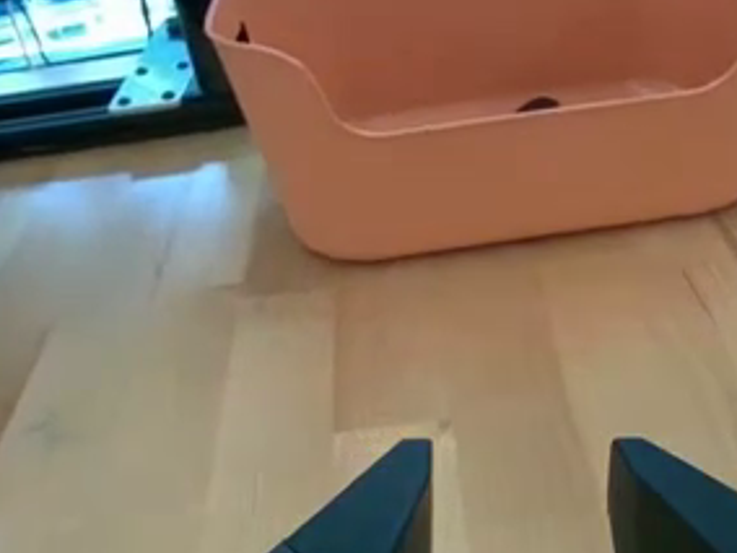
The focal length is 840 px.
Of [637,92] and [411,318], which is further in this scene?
[637,92]

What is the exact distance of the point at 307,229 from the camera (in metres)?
0.416

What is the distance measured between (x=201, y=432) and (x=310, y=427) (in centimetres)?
4.5

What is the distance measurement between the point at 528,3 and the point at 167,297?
0.272 meters

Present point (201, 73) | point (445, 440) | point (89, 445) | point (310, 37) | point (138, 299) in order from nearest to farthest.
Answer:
point (445, 440)
point (89, 445)
point (138, 299)
point (310, 37)
point (201, 73)

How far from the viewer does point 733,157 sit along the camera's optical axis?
0.390 metres

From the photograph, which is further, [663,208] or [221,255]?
[221,255]

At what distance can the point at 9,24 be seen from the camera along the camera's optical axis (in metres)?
2.320

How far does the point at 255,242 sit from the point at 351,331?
10.0 cm

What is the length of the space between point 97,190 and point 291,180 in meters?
0.189

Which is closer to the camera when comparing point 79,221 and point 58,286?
point 58,286

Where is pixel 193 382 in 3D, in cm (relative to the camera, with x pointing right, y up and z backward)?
(-7.5, -4.6, -36.9)

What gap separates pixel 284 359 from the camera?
371 millimetres

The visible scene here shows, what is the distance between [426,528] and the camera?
90 mm

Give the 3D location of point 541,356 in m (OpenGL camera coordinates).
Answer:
(0.072, -0.034, -0.345)

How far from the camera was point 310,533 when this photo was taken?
76 mm

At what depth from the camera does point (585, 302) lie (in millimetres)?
370

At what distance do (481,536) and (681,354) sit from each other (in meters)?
0.119

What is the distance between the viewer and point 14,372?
15.56 inches

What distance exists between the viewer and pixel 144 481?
325mm

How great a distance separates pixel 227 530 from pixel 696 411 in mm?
178

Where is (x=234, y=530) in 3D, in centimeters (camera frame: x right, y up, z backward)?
(-4.7, -9.0, -29.7)

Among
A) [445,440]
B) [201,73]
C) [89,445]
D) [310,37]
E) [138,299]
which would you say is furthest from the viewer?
[201,73]
